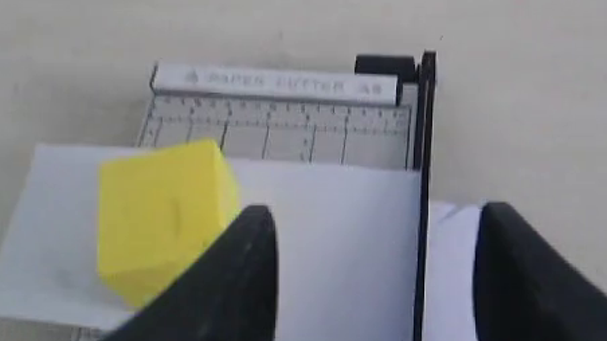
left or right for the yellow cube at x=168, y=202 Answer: left
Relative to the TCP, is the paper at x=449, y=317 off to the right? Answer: yep
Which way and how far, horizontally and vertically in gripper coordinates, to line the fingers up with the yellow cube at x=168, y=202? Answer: left by 10.3 centimetres, then down by 10.4 centimetres
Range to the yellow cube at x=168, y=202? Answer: 33.1 centimetres
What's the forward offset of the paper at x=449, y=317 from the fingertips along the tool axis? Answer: 18.8 centimetres
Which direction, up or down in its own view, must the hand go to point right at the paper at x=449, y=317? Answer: down
